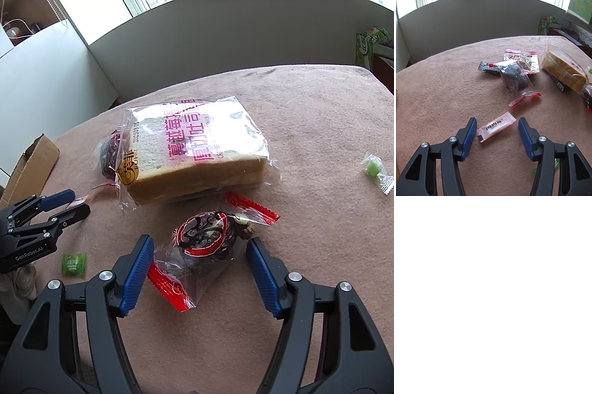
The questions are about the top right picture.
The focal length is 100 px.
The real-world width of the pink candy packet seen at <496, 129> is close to 1.6cm.
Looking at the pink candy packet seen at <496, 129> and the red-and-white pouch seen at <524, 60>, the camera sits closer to the pink candy packet.
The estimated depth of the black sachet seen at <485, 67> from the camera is 17.5cm.
